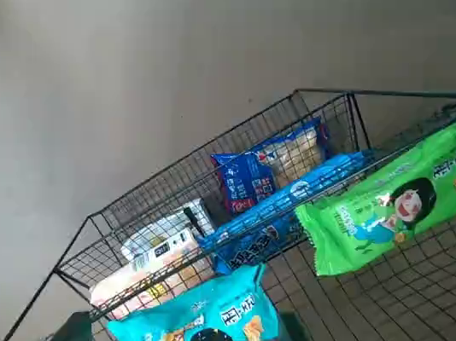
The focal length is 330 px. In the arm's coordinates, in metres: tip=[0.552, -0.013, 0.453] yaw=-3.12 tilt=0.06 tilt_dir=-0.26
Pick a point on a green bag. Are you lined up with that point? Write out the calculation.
Green bag: pixel (429, 186)
Going straight down, the gripper lands at: (214, 206)
Error right in the image ≈ 0.142 m
Error up in the image ≈ 0.058 m
Image right, in the arm's axes = (cos(yaw), sin(yaw)) = (cos(-3.12), sin(-3.12)) = (-1.000, -0.022)
Image up, in the arm's axes = (-sin(yaw), cos(yaw)) = (0.022, -1.000)
Move = error right · image right + error up · image up = 0.142 · (-1.000, -0.022) + 0.058 · (0.022, -1.000) = (-0.141, -0.061) m
Goal = tip + move = (0.552, -0.013) + (-0.141, -0.061) = (0.411, -0.074) m
Distance to move = √((-0.141)² + (-0.061)²) = 0.154 m
Lined up (within 0.02 m)? 0.154 ≥ 0.02, so no
